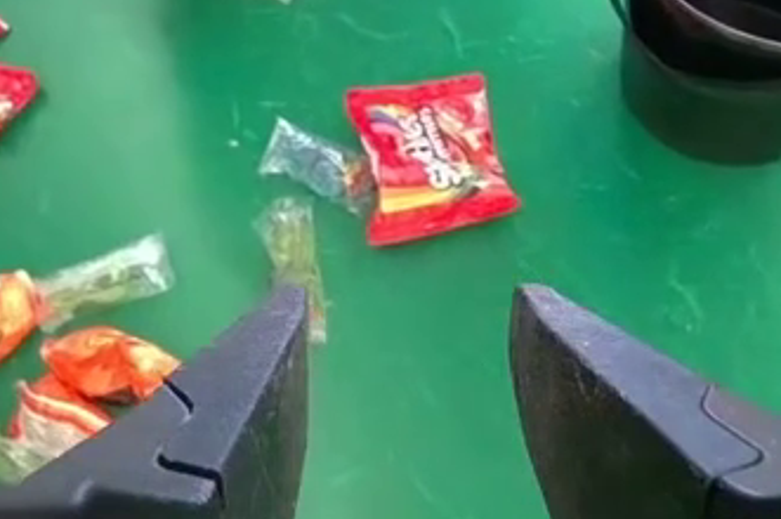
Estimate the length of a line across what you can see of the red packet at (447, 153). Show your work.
Actual size ≈ 6.9 cm
Edges: (371, 167), (494, 146)
Size in pixels = √((494 - 371)² + (167 - 146)²) = 125 px
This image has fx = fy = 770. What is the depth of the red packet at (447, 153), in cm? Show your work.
Distance from the camera = focal length × actual size / size in pixels = 770 × 6.9 / 125 = 42.5 cm
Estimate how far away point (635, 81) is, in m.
0.390
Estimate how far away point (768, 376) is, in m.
0.348
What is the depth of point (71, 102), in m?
0.472
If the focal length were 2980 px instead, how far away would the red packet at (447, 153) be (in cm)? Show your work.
Distance from the camera = focal length × actual size / size in pixels = 2980 × 6.9 / 125 = 164.5 cm
